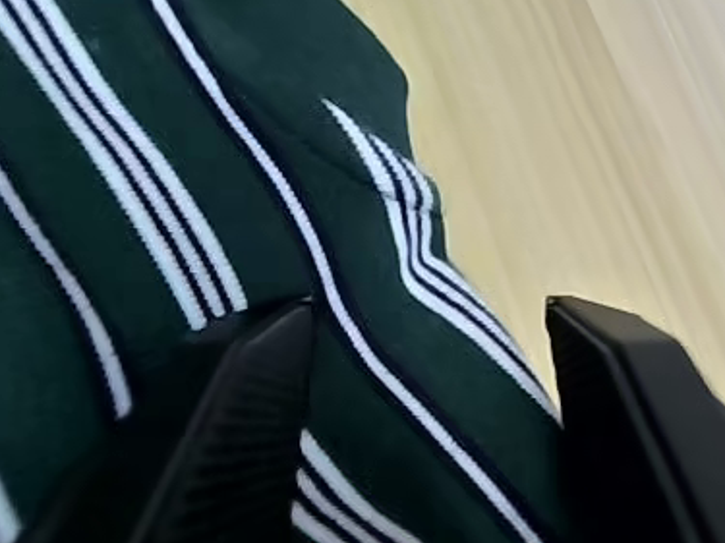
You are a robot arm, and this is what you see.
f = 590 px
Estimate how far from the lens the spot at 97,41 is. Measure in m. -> Around 0.103 meters.
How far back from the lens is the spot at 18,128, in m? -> Around 0.091 meters.
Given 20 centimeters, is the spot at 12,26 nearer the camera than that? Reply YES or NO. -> YES.
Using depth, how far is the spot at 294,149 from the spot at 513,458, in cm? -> Around 6.9 centimeters.
